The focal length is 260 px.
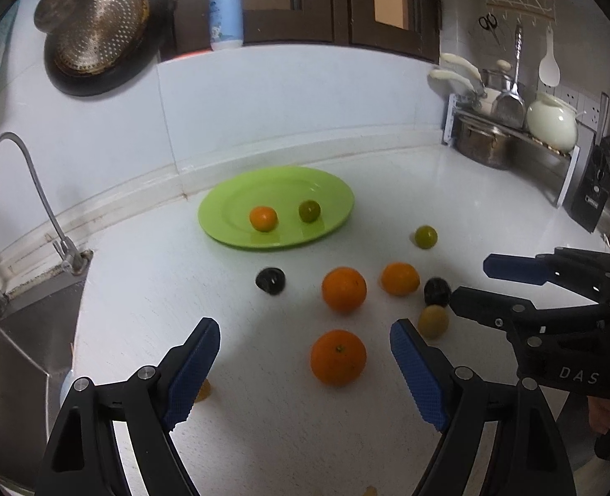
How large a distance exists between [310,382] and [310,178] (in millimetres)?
317

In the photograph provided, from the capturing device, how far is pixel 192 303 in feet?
0.773

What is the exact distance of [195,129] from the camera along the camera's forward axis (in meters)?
0.374

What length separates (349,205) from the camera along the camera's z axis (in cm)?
33.0

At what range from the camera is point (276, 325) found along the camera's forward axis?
0.215 metres

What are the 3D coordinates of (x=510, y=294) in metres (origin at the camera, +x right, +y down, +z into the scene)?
(0.237, 0.052, 0.221)

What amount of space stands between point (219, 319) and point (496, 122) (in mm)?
734

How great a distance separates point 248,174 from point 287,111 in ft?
0.479

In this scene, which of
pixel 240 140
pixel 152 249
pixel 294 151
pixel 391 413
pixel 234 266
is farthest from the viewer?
pixel 294 151

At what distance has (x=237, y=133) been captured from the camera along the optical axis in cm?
41.4

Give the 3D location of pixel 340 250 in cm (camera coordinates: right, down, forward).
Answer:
(4.0, 0.3, 28.9)

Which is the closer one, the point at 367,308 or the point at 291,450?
the point at 291,450

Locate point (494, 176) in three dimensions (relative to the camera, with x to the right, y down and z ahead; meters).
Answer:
(0.472, -0.180, 0.488)

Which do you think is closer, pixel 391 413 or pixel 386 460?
pixel 386 460

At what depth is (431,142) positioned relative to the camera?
62.7 centimetres

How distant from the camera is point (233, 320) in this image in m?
0.219

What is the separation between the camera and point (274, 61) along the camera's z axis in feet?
1.180

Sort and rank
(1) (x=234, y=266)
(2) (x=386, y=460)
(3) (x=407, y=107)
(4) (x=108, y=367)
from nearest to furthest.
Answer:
(2) (x=386, y=460)
(4) (x=108, y=367)
(1) (x=234, y=266)
(3) (x=407, y=107)

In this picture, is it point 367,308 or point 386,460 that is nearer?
point 386,460

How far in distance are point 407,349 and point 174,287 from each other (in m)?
0.246

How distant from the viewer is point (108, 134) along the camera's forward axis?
0.297 m

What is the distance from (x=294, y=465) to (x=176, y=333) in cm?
15.5

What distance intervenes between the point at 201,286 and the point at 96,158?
31.5 centimetres
